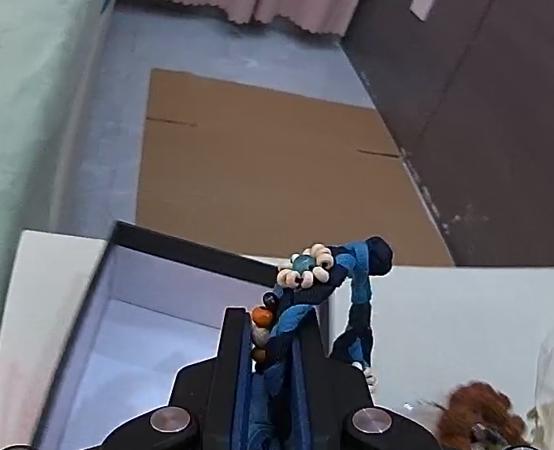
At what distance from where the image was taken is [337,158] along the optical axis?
47.39 inches

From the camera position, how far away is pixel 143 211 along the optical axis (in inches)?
35.47

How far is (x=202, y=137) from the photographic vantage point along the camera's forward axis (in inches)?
43.44

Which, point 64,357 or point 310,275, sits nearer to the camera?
point 310,275

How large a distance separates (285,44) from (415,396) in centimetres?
151.5

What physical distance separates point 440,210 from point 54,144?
3.052 ft

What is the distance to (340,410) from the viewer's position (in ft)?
0.286

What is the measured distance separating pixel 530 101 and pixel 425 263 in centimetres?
40.1

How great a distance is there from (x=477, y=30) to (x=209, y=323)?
1.042 m

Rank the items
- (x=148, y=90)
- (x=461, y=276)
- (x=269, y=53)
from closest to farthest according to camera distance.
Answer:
(x=461, y=276)
(x=148, y=90)
(x=269, y=53)

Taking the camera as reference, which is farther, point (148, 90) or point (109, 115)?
point (148, 90)

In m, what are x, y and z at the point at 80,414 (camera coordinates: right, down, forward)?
(-0.086, 0.086, 0.199)

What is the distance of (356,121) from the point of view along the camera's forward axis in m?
1.363

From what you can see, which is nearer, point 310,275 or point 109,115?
point 310,275

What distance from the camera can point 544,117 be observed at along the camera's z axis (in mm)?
833

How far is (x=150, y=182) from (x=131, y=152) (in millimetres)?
94

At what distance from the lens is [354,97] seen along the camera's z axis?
1.470m

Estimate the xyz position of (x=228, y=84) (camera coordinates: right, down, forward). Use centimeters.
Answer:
(-13.0, -37.6, 130.3)

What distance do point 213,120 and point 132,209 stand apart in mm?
366

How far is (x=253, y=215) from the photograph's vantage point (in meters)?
0.981

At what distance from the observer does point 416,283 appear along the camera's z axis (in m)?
0.329

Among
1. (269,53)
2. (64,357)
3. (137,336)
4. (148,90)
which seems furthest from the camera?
(269,53)

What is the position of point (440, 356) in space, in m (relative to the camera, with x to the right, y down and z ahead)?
(0.101, 0.082, 0.291)
